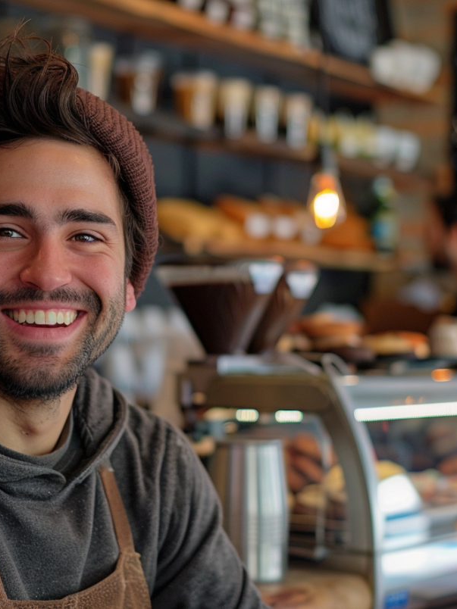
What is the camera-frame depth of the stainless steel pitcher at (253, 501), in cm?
186.5
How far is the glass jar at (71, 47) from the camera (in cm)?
320.3
